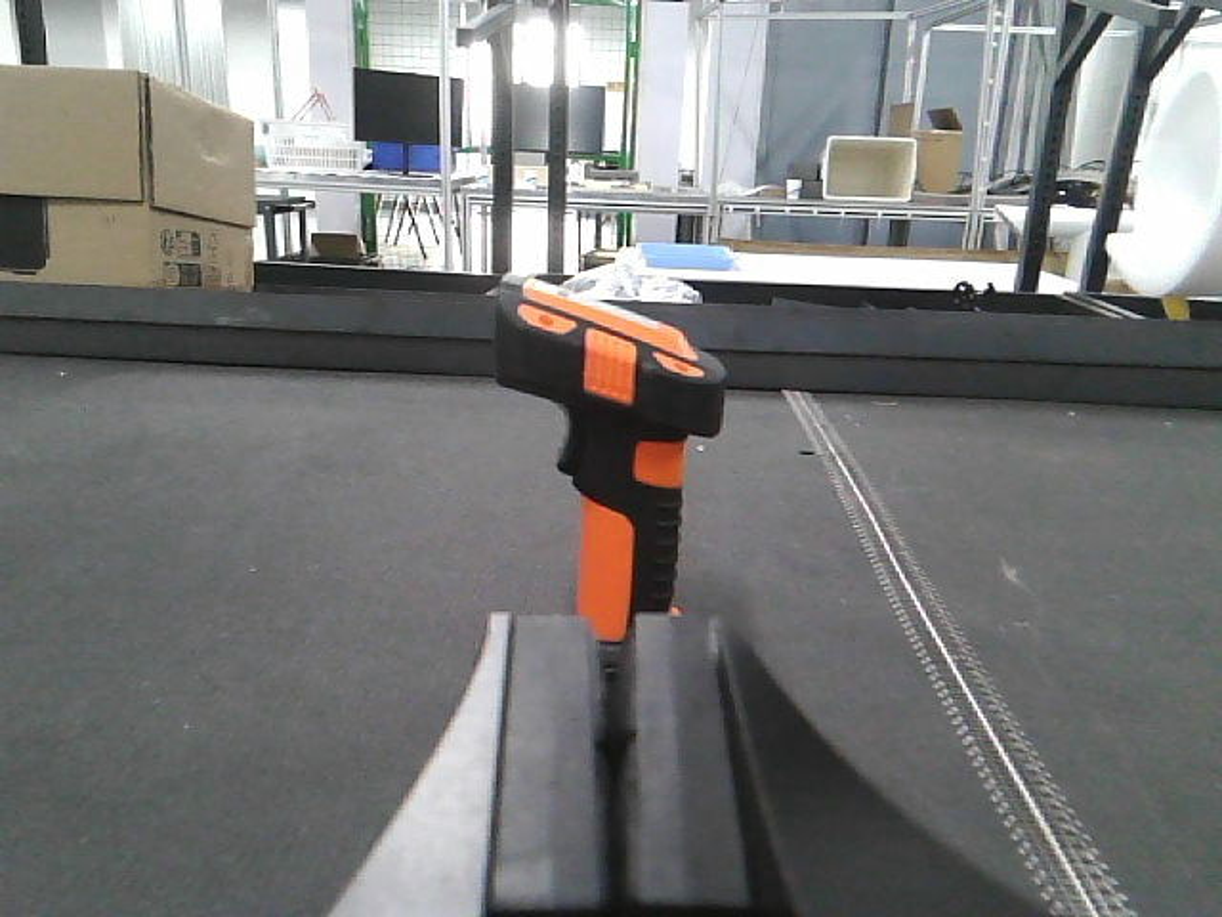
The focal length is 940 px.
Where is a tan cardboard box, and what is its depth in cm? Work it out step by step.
Position in the image: (142, 170)
Endpoints: (124, 283), (129, 71)
Size in the image = sqrt((129 - 124)**2 + (283 - 71)**2) = 212 px
Actual size ~ 20.8 cm
Distance from the camera = focal length * actual size / size in the image = 940 * 20.8 / 212 = 92.2 cm
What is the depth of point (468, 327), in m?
0.941
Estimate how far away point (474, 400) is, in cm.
88.1
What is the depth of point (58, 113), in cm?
92.0
